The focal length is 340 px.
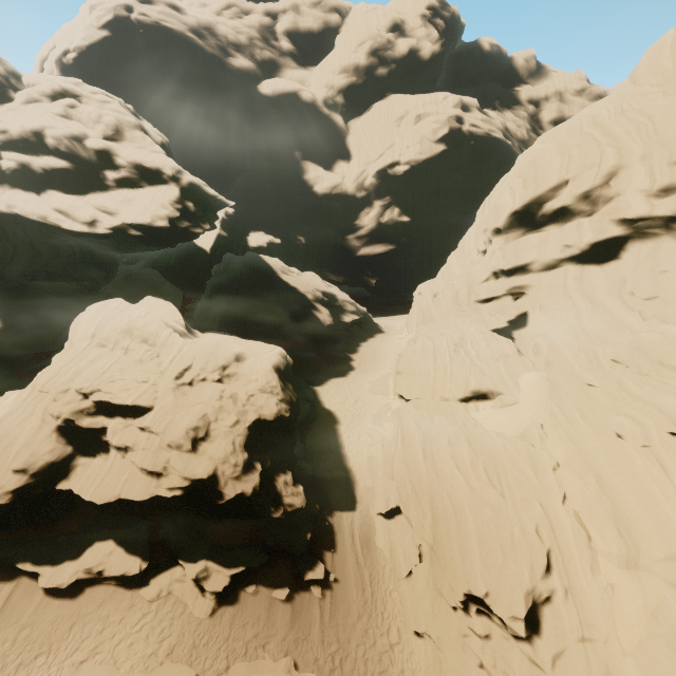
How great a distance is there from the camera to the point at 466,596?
45.5ft

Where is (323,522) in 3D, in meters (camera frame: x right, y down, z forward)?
(-0.77, 9.93, 18.20)

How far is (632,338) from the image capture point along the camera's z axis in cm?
2122

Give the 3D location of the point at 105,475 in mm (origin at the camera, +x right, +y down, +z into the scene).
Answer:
(-10497, 6213, 15234)

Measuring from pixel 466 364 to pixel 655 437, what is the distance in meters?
10.9

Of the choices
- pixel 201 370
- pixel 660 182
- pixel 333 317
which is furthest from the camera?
pixel 333 317

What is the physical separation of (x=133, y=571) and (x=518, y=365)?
25664 mm

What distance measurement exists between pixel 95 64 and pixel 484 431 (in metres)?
93.7

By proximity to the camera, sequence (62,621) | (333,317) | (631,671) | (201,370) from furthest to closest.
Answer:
(333,317), (201,370), (62,621), (631,671)

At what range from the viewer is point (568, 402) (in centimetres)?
1988

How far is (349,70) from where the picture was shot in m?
73.5

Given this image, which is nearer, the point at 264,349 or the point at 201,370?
the point at 201,370

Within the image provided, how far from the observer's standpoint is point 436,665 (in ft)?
45.3

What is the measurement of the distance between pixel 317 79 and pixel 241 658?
93.8 m

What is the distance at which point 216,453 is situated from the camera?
16.3 metres

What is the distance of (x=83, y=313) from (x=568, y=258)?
35747 millimetres

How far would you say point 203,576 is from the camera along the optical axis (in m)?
14.4

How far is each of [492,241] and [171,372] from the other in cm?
3001

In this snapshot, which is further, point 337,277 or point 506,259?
point 337,277

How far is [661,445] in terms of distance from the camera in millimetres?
15547

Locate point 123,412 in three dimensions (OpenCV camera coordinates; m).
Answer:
(-10.74, 3.72, 16.89)

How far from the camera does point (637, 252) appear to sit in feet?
76.5

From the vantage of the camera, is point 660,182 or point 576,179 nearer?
point 660,182
